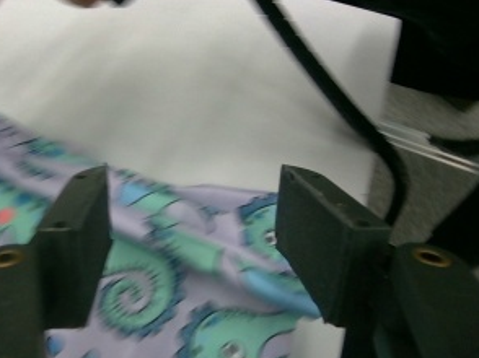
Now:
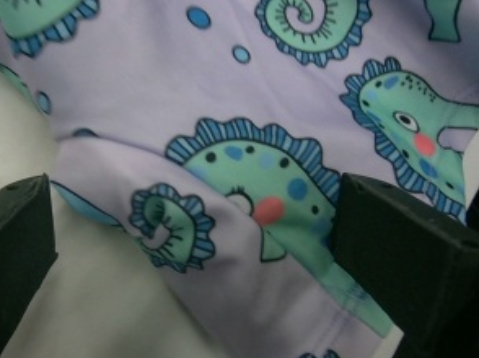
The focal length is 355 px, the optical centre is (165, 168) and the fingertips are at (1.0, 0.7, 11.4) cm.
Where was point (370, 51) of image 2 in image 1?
[193, 301]
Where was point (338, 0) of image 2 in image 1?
[158, 270]
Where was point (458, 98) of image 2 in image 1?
[271, 309]
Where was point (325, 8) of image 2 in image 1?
[149, 282]
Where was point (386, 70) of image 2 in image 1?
[210, 311]
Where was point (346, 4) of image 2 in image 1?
[164, 271]
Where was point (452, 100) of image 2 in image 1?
[267, 312]
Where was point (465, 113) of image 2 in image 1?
[280, 319]
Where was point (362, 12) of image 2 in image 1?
[179, 273]
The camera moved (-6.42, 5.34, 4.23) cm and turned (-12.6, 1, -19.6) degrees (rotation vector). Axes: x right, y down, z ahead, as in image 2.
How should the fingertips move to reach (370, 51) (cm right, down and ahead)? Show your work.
Same point in image 1: (193, 301)
Lens distortion: small
Without the rotation = (193, 301) rotated by (12.6, -1, 19.6) degrees = (155, 219)
Shift in x = 155 - 370 = -215 px
Pixels from centre = 155 - 165 = -10 px
Depth = (focal length * move right - pixels from centre * move ahead) / shift = (355 * (-6.42) - (-10) * 4.23) / (-215) = (-2279.1 - (-42.3)) / (-215) = -2236.8 / (-215) = 10.4 cm
Right of the camera = (x - centre x) * depth / focal length = (370 - 165) * 10.4 / 355 = 6.0 cm
Down from the camera = (y - centre y) * depth / focal length = (51 - 168) * 10.4 / 355 = -3.4 cm
From the fingertips = (right, down, depth) - fingertips = (6.0, -3.4, 10.4) - (1.0, 0.7, 11.4) = (5.0, -4.1, -1.0) cm
Between the fingers? no
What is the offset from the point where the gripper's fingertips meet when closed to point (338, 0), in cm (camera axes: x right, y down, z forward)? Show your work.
Same point in image 1: (158, 270)
Lens distortion: small
Without the rotation = (158, 270) rotated by (12.6, -1, 19.6) degrees = (133, 182)
Shift in x = 133 - 338 = -205 px
Pixels from centre = 133 - 165 = -32 px
Depth = (focal length * move right - pixels from centre * move ahead) / shift = (355 * (-6.42) - (-32) * 4.23) / (-205) = (-2279.1 - (-135.36)) / (-205) = -2143.74 / (-205) = 10.5 cm
Right of the camera = (x - centre x) * depth / focal length = (338 - 165) * 10.5 / 355 = 5.1 cm
Down from the camera = (y - centre y) * depth / focal length = (0 - 168) * 10.5 / 355 = -5.0 cm
From the fingertips = (right, down, depth) - fingertips = (5.1, -5.0, 10.5) - (1.0, 0.7, 11.4) = (4.1, -5.7, -0.9) cm
Between the fingers? no
